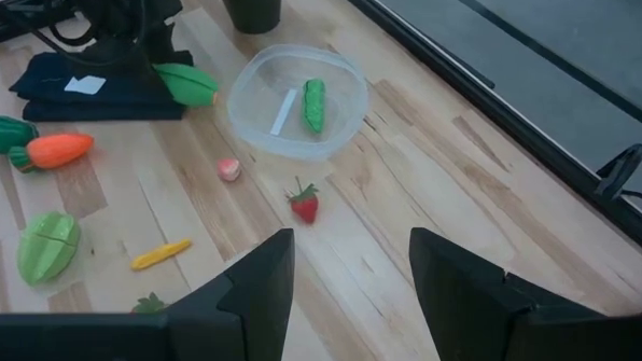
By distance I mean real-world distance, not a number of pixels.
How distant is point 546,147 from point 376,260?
276 mm

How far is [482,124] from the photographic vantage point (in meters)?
0.49

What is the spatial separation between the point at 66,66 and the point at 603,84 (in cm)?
225.3

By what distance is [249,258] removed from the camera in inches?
3.24

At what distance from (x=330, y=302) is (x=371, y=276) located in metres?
0.05

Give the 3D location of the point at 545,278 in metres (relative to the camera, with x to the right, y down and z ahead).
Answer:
(0.247, 0.108, 0.383)

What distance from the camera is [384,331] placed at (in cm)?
35.7

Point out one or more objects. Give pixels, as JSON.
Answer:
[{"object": "tupperware", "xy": [253, 125]}]

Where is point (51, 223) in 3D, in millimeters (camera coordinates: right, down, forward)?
(-296, 47, 379)

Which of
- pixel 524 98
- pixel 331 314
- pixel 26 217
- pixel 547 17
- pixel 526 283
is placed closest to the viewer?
pixel 526 283

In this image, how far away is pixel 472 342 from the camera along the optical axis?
0.232 feet

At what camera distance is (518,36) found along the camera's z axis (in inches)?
77.76

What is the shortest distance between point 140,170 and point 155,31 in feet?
0.59

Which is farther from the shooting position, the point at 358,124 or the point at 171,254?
the point at 358,124

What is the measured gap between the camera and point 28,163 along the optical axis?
43.1 cm

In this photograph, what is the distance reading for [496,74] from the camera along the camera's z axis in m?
1.83

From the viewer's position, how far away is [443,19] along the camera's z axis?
2065 millimetres

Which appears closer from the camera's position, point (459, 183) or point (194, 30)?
point (459, 183)
